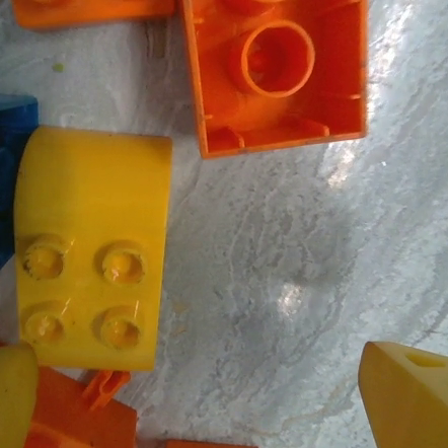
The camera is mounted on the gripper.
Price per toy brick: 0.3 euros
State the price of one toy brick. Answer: 0.3 euros
Where does the yellow brick located at (93, 263) sit laterally compared with the fingertips? Answer: left by 22 mm
how far left right up down to get on the upturned orange brick located at (273, 59) Answer: right by 15 mm, up by 66 mm
How far is it, along the gripper's heading, from the fingertips to the upturned orange brick located at (273, 59)? Answer: 20 mm
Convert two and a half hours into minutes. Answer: Two and a half hours is 150 minutes.
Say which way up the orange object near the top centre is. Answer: It is upside down, with its hollow underside facing the camera.
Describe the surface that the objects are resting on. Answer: They are on a shiny grey surface with a streaked, marble-like pattern.
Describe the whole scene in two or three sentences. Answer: Several chunky plastic toy bricks in orange, yellow and blue lie on a pale, streaked surface. A yellow brick with four studs and a curved end is on the left, and an orange brick with its hollow side showing is at the top. Parts of two yellow gripper fingers appear at the lower edges.
